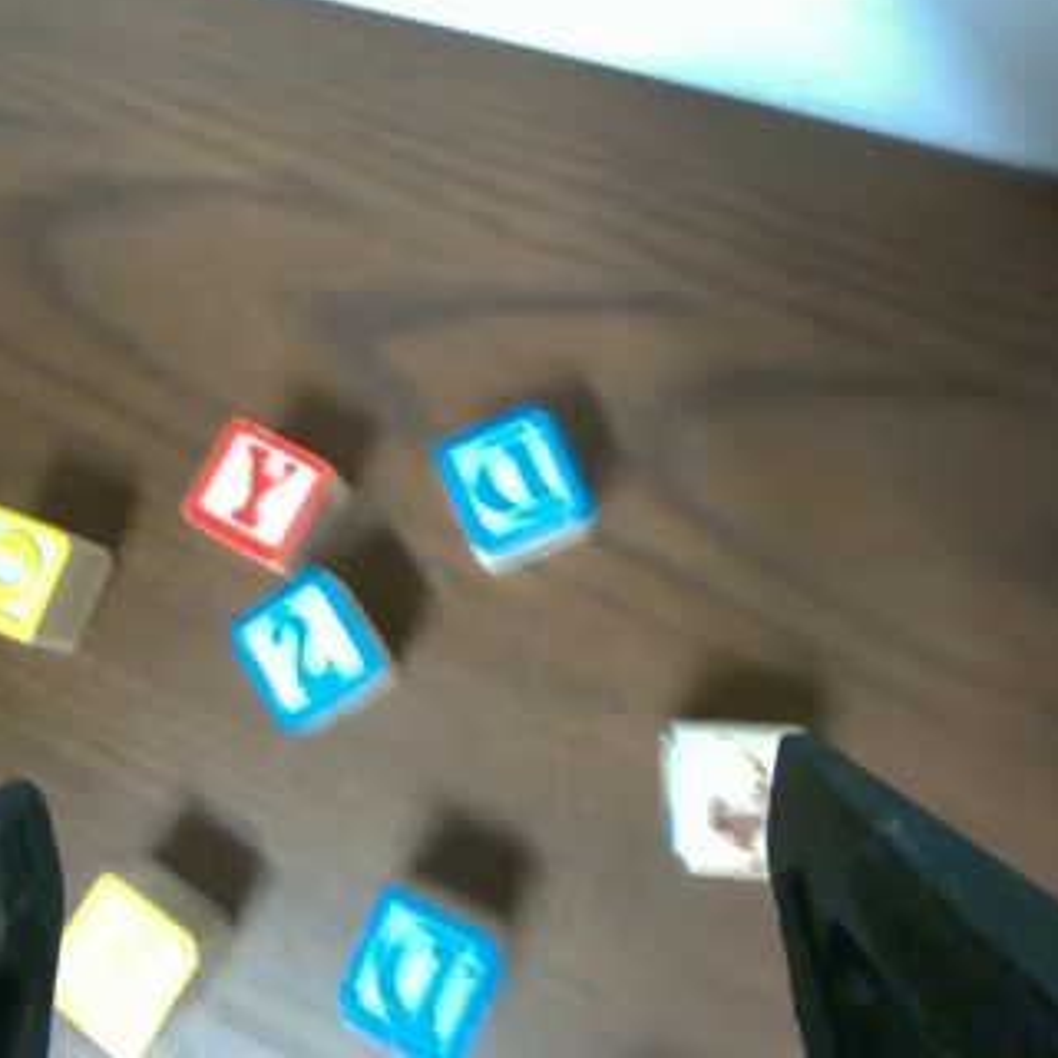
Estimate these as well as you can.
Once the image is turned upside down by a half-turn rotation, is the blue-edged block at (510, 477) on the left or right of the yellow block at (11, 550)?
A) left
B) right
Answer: A) left
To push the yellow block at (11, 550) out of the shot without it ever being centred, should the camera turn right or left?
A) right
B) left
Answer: A) right
